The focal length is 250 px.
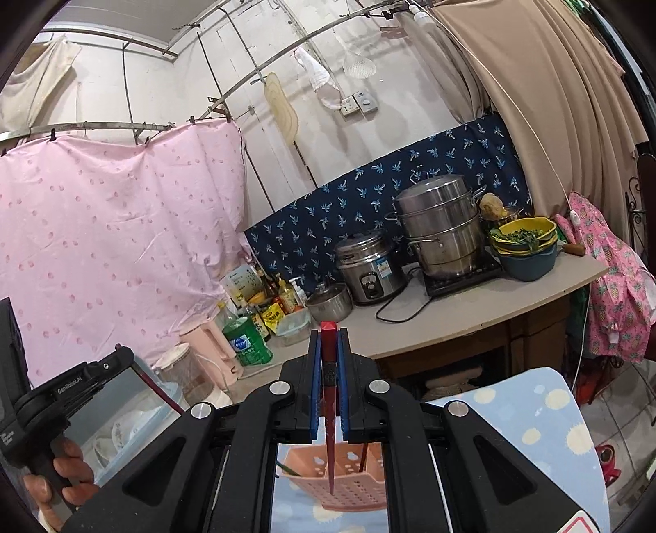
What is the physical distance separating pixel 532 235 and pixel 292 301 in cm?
102.6

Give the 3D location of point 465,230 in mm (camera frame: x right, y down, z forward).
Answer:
(433, -144, 724)

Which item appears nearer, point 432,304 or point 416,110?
point 432,304

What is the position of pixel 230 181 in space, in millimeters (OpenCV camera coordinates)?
(-528, -502, 1212)

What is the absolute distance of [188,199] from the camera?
1.020 meters

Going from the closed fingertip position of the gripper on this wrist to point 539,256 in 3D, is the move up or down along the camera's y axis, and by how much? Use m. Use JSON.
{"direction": "up", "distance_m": 0.092}

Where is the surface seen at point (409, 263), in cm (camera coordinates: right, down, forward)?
(38.9, -5.8, 120.3)

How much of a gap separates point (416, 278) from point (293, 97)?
112.9 cm

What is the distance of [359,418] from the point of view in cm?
6.6

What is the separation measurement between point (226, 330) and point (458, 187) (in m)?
0.945

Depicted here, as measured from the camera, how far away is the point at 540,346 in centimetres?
64.9

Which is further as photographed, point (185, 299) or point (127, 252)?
point (185, 299)

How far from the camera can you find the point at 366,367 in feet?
0.296

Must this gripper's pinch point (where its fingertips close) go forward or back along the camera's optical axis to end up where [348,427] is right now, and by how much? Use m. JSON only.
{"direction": "back", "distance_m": 0.066}

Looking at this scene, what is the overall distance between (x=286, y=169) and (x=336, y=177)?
0.281 meters

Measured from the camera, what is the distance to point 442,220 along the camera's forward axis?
72.7 centimetres

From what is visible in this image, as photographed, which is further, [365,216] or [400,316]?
[365,216]

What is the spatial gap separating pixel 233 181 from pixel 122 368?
1263 mm

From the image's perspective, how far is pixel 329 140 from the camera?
1.164 metres

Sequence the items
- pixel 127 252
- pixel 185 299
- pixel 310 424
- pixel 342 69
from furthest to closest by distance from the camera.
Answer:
pixel 342 69
pixel 185 299
pixel 127 252
pixel 310 424

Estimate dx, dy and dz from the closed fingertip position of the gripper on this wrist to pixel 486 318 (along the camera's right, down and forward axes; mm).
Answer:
(422, 80, 456)

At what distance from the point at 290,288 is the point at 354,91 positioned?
1062 mm

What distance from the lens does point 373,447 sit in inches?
12.12

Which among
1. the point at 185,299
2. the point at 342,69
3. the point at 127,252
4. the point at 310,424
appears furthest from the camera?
the point at 342,69

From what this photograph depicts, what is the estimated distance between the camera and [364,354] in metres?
0.714

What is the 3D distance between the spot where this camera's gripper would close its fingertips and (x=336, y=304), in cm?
86.5

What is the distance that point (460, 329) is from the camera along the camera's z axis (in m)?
0.608
